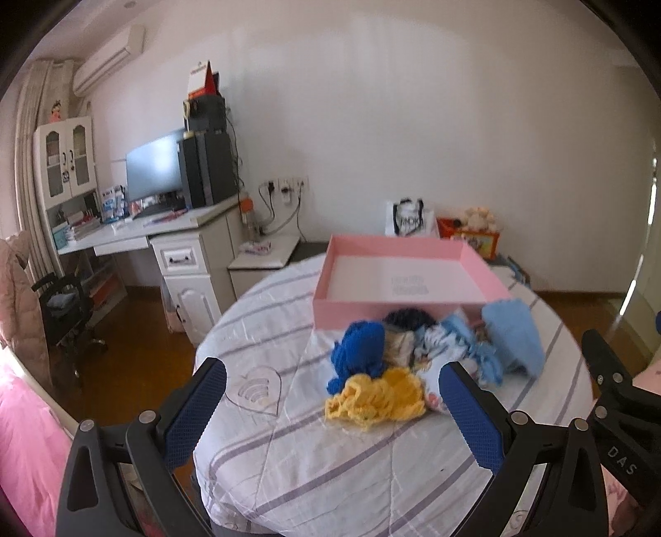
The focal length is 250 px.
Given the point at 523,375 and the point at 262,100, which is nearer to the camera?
the point at 523,375

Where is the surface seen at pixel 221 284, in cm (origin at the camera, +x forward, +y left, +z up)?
(125.6, 59.1, 3.2)

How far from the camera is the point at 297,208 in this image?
5.210 feet

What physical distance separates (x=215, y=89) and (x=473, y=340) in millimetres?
1684

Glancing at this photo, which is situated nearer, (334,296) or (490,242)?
(334,296)

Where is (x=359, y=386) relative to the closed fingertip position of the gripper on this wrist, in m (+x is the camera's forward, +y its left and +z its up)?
(0.081, -0.022, -0.048)

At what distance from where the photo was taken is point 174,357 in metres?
1.32

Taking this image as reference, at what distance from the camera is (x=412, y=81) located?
3.730 ft

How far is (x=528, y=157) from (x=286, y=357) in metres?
2.05

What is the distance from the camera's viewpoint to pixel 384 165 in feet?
4.70

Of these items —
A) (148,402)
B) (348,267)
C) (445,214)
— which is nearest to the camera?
(348,267)

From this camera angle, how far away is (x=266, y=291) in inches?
17.36

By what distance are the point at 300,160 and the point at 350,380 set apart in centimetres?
151.9

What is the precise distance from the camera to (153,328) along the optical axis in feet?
5.07

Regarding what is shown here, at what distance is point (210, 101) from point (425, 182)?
4.570 ft

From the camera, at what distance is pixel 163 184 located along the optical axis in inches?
53.51

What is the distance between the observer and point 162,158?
127.3 centimetres

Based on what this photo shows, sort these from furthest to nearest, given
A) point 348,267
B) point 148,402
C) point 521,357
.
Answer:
point 148,402
point 348,267
point 521,357

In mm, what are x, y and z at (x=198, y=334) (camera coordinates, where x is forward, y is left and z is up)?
(1437, 853, -278)

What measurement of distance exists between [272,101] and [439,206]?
1.27m

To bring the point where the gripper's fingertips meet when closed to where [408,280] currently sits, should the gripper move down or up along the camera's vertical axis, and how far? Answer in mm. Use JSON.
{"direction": "up", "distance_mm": 53}

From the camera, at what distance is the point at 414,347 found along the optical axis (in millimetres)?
278

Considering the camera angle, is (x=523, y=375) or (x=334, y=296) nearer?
(x=523, y=375)

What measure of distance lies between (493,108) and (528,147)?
400 mm

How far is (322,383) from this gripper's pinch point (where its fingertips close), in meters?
0.16

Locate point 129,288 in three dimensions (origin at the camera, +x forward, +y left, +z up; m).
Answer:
(2.011, 2.085, 0.020)

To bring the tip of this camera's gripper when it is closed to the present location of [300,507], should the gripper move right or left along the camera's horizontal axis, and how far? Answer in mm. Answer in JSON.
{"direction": "left", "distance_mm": 28}
